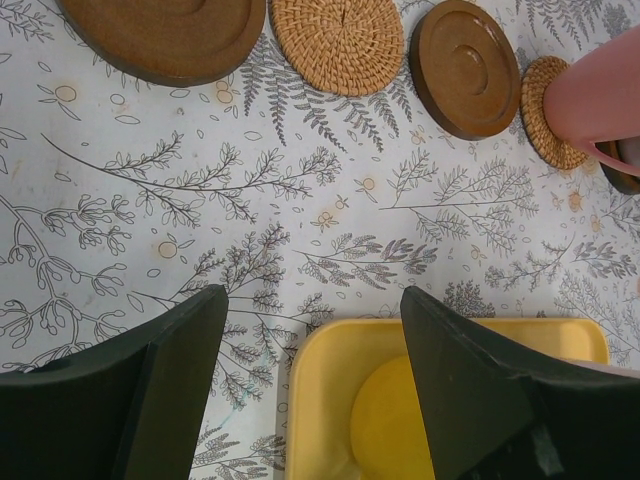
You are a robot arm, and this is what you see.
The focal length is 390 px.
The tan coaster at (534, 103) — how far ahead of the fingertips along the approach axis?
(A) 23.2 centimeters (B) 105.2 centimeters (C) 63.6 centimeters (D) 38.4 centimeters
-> (A) 23.2 centimeters
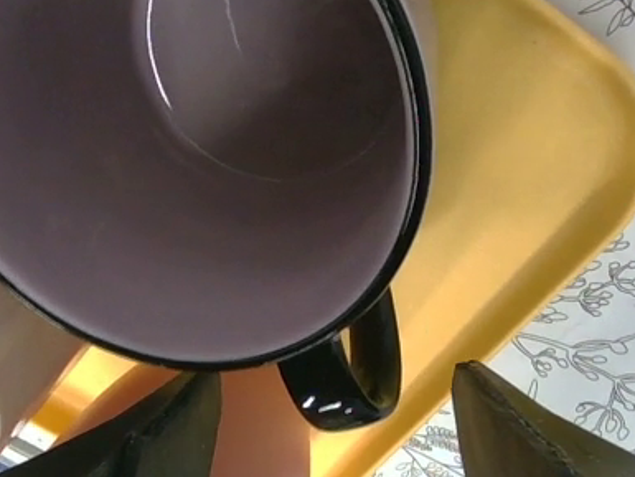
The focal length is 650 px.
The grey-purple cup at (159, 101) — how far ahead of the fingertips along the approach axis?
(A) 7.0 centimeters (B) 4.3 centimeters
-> (A) 7.0 centimeters
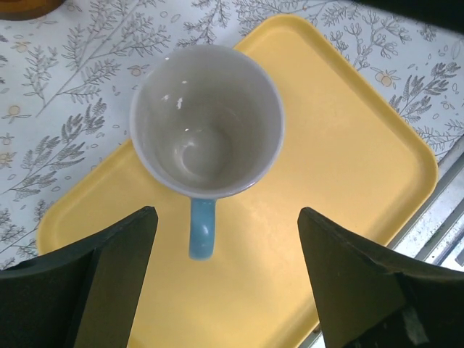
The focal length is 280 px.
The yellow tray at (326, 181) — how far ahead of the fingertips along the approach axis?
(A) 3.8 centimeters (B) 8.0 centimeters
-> (B) 8.0 centimeters
